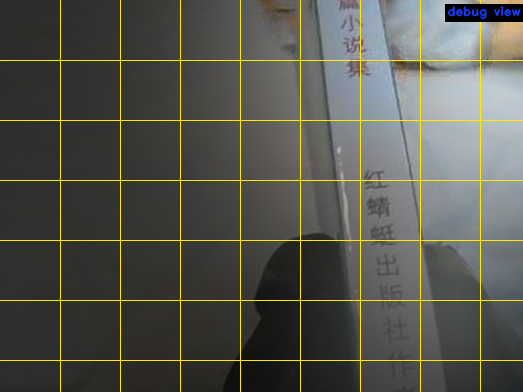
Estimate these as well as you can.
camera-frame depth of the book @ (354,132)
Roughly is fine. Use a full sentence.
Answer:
The estimated depth of the book @ (354,132) from the camera is 7 cm.
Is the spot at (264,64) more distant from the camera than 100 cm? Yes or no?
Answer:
no
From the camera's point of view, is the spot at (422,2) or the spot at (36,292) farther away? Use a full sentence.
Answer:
Of the pair the spot at (36,292) and the spot at (422,2), the one farther out is the spot at (422,2).
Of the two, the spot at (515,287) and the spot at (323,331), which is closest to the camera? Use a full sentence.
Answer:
From the camera's viewpoint, the closer of the spot at (515,287) and the spot at (323,331) is the spot at (323,331).
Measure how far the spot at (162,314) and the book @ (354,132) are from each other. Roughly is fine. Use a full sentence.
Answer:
The vector from the spot at (162,314) to the book @ (354,132) has a length of 32 cm.
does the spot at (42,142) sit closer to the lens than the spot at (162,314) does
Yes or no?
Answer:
no
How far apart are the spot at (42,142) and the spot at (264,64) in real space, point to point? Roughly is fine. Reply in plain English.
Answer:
Straight-line distance, the spot at (42,142) to the spot at (264,64): 23 cm.
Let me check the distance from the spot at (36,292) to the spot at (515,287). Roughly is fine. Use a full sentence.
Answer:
Between the spot at (36,292) and the spot at (515,287), the distance is 33 cm.
